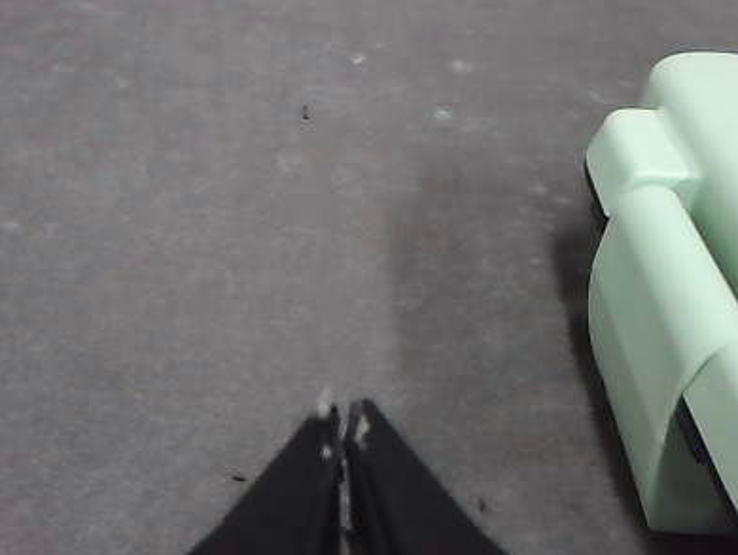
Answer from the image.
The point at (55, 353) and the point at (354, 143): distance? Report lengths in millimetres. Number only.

196

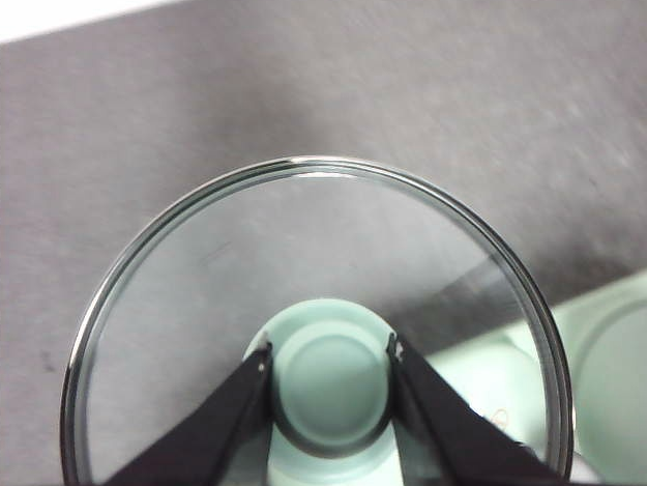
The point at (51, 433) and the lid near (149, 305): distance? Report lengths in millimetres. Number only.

106

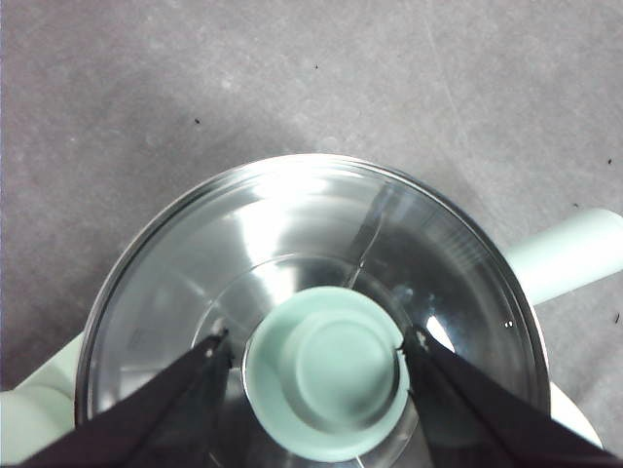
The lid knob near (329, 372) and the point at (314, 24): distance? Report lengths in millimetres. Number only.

328

